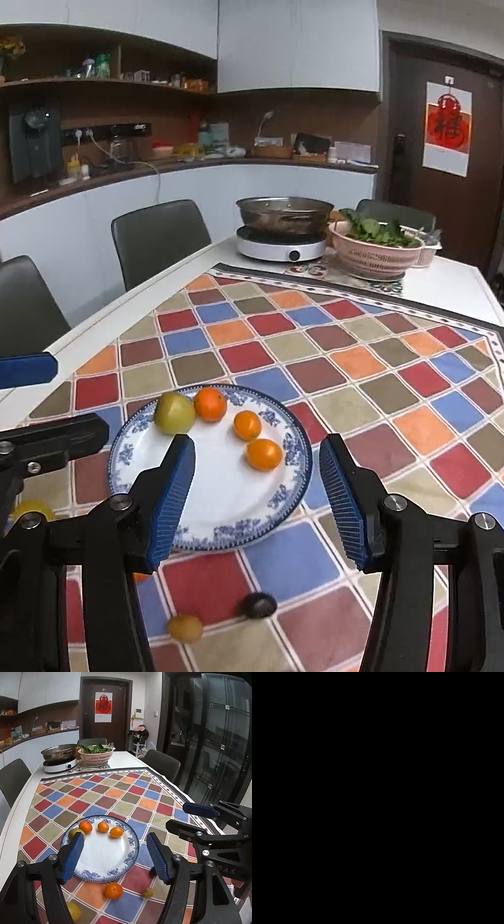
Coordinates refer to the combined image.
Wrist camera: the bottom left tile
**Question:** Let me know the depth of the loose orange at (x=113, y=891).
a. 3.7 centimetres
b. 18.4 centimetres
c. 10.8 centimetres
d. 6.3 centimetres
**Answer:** b

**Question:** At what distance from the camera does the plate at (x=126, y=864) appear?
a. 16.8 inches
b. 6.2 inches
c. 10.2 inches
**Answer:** c

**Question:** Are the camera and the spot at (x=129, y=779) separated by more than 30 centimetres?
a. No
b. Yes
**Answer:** b

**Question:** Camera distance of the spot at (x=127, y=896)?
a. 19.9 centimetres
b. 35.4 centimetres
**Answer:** a

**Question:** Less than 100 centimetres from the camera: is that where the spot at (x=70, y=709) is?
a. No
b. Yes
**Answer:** a

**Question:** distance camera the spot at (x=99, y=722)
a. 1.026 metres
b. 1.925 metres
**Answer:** b

